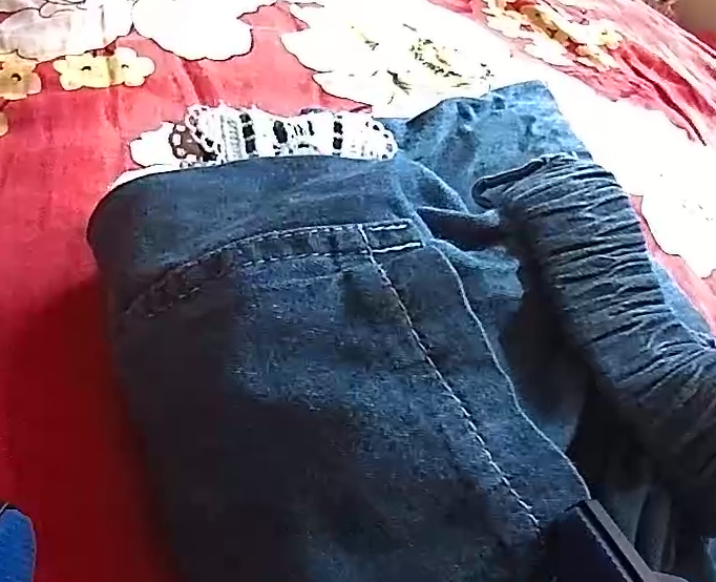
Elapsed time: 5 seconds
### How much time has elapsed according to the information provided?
The elapsed time is 5 seconds.

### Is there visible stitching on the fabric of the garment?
Yes, light-coloured stitching is visible on the garment.

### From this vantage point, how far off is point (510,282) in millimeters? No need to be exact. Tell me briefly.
Depth: 152 mm.

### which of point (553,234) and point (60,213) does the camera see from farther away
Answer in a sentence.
The farther one is point (60,213).

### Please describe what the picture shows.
The picture shows a blue denim garment with light stitching, a gathered section and a black-and-white lace-like trim, lying on a red floral cloth.

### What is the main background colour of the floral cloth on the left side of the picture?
The main background colour of the floral cloth is red.

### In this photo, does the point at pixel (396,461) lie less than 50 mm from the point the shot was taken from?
nope

